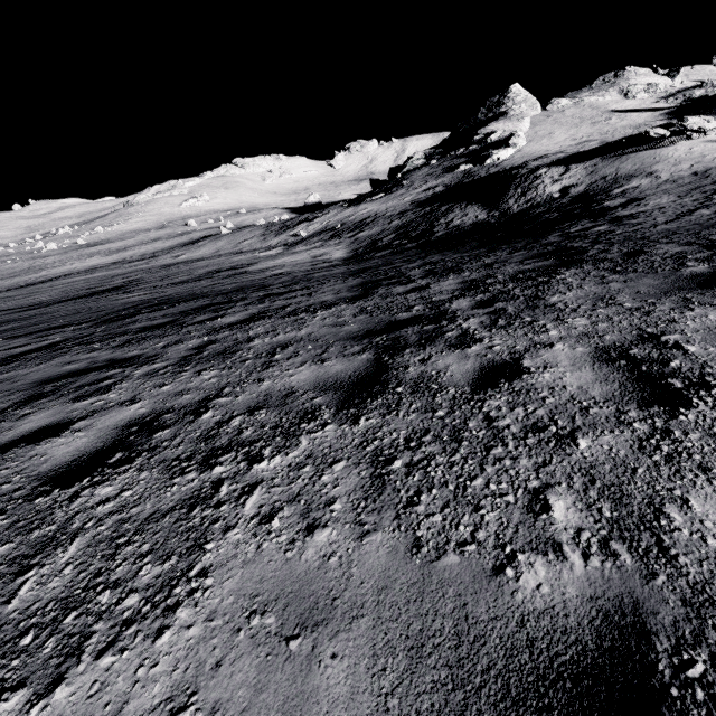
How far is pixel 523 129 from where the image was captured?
54906 mm

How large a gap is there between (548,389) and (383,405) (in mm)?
1255

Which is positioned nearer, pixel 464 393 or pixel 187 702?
pixel 187 702

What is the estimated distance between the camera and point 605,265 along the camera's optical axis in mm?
6223

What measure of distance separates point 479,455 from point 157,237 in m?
84.2

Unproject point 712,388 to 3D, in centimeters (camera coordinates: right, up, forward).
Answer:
(239, -21, 241)

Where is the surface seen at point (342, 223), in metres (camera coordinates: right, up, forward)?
(-1.58, 14.13, 37.53)

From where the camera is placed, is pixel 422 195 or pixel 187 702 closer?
pixel 187 702

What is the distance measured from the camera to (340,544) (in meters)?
1.72

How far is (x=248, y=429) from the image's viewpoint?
2822mm

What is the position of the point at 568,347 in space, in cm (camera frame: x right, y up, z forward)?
(196, 10, 332)

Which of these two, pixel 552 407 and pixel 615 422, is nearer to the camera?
pixel 615 422

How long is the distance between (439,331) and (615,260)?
4579 millimetres

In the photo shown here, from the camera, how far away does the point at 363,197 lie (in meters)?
57.6

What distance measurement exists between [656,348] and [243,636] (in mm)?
3600

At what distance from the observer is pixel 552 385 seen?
275 cm

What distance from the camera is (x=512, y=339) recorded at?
145 inches

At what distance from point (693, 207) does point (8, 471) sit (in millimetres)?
16660

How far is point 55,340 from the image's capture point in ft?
24.2

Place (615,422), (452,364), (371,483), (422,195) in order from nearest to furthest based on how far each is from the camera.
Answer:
(371,483) → (615,422) → (452,364) → (422,195)

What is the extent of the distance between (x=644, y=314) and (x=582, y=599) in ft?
11.6

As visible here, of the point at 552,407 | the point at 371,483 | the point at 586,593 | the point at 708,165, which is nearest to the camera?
the point at 586,593

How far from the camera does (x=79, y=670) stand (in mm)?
1358
